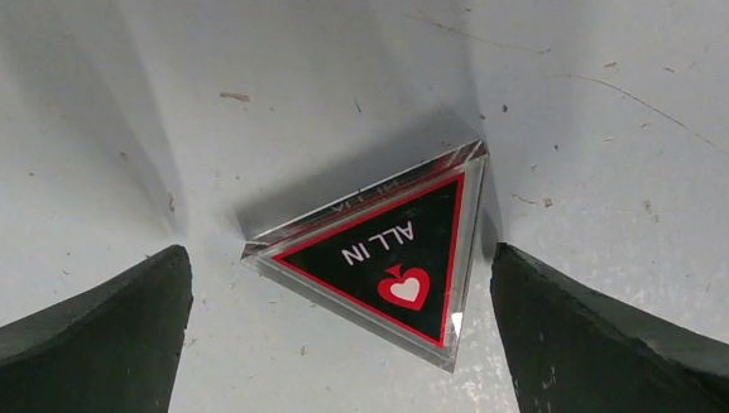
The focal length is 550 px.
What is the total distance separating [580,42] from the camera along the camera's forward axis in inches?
4.86

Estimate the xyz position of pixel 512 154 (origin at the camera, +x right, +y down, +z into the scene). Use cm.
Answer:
(3.7, -1.3, 13.7)

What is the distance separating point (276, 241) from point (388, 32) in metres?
0.061

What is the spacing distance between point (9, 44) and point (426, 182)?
0.108m

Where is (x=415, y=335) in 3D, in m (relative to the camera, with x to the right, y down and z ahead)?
(0.014, 0.037, 0.159)

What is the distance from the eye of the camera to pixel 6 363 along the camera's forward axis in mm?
70

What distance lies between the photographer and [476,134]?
13.5 cm

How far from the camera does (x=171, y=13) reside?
123 millimetres

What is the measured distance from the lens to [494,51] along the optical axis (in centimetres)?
12.5

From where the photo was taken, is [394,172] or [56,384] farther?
[394,172]

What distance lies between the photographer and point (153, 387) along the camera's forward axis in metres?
0.118

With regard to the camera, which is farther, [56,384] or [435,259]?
[435,259]

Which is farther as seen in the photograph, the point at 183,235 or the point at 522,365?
the point at 183,235

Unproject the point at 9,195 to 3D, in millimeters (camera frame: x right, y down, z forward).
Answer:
(-101, -3, 149)

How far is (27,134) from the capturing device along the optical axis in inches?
5.50

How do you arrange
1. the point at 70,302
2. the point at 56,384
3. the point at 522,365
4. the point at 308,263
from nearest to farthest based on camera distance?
the point at 56,384 → the point at 70,302 → the point at 522,365 → the point at 308,263

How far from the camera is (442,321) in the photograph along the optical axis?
157mm

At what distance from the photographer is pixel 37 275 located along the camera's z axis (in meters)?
0.163

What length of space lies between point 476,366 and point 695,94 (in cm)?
9.8

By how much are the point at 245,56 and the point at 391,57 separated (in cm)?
3.4

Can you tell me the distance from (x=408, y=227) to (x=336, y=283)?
27 mm

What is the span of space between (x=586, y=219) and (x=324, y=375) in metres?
0.094

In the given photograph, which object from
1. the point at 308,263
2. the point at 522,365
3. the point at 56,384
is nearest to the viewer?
the point at 56,384
